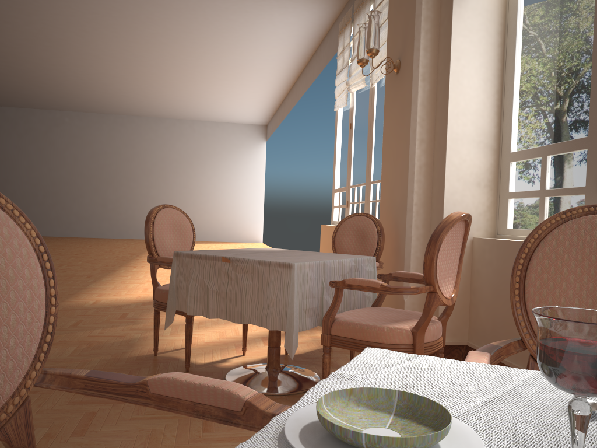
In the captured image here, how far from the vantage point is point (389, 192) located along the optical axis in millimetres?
3655

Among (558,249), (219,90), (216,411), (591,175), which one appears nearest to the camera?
(216,411)

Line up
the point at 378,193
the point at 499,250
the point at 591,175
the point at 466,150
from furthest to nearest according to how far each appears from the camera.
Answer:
the point at 378,193 > the point at 466,150 > the point at 499,250 > the point at 591,175

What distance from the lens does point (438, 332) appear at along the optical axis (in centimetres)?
230

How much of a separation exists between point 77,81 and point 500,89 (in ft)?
38.8

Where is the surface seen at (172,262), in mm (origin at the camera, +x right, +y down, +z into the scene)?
(-712, 183, 2915)

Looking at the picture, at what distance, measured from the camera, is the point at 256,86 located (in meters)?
12.4

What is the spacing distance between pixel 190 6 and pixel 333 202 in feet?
12.0

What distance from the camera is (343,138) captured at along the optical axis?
6997 millimetres

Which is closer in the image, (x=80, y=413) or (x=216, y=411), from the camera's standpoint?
(x=216, y=411)

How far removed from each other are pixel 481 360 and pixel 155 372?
2.25m

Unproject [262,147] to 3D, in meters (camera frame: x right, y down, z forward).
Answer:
(-1.23, -2.79, 17.52)

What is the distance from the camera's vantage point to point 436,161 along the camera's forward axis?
10.7 feet

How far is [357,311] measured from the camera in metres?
2.52

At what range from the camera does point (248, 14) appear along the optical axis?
316 inches

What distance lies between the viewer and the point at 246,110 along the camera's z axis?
1522 cm

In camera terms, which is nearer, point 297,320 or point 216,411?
point 216,411

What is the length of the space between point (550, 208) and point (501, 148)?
2.01 feet

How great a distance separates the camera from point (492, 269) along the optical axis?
2952mm

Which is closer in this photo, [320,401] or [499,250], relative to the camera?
[320,401]

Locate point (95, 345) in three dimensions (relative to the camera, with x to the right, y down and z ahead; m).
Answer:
(-1.32, 0.75, 3.35)

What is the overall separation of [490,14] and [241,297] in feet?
7.56

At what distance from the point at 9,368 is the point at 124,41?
390 inches
